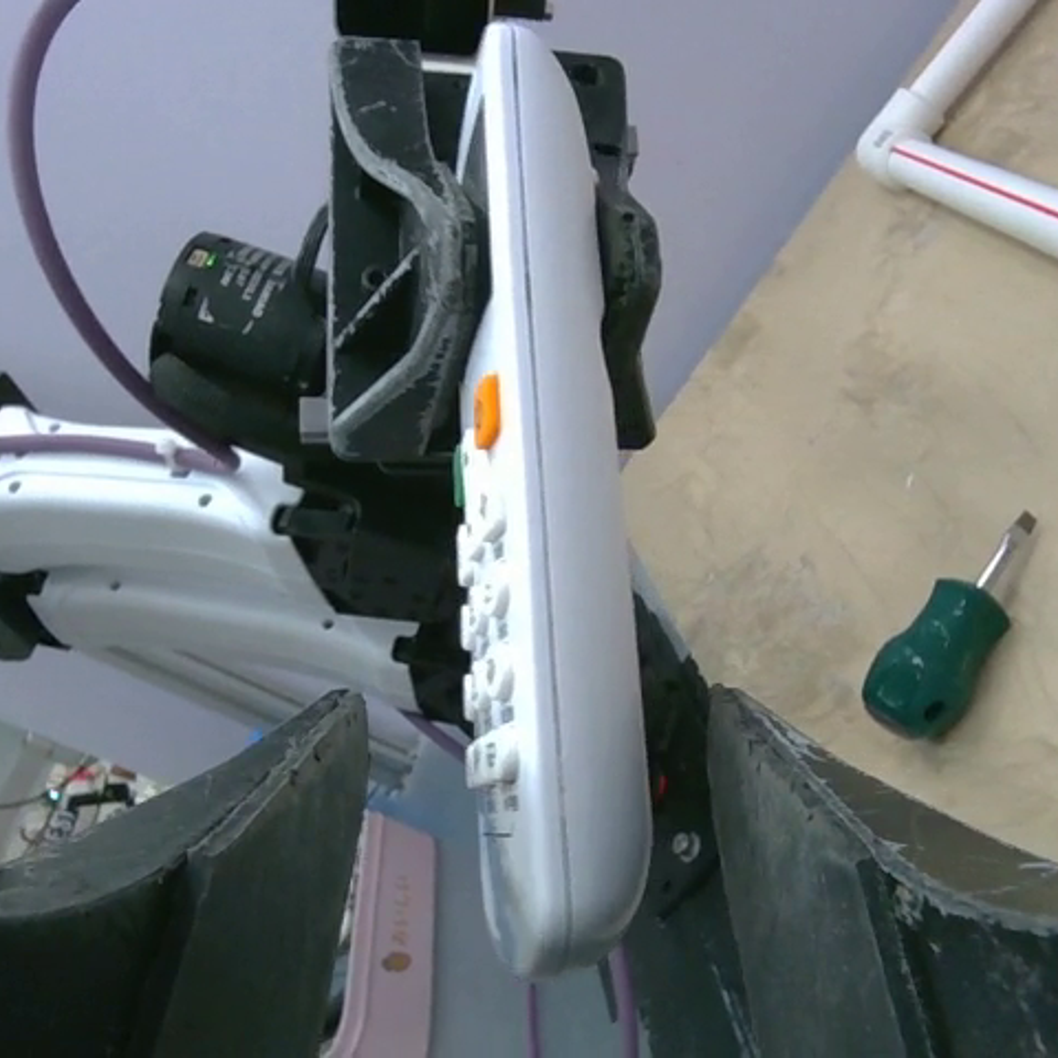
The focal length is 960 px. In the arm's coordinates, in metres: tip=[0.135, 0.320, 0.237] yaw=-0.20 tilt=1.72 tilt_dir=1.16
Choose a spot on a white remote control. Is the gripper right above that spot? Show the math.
White remote control: pixel (543, 549)
Going straight down, the gripper lands: right of the picture
Gap right in the picture ≈ 0.029 m, ignoring height (the point only appears left of the landing spot because of the viewpoint)
Gap up in the picture ≈ -0.008 m
Picture right, in the arm's axes = (cos(yaw), sin(yaw)) = (cos(-0.20), sin(-0.20)) = (0.980, -0.199)
Picture up, in the arm's axes = (-sin(yaw), cos(yaw)) = (0.199, 0.980)
Move = gap right × picture right + gap up × picture up = 0.029 × (0.980, -0.199) + (-0.008) × (0.199, 0.980) = (0.027, -0.014) m
Target = tip + move = (0.135, 0.320) + (0.027, -0.014) = (0.162, 0.306) m
Distance to move = √(0.027² + (-0.014)²) = 0.030 m
Lined up (within 0.02 m)? 0.030 ≥ 0.02, so no
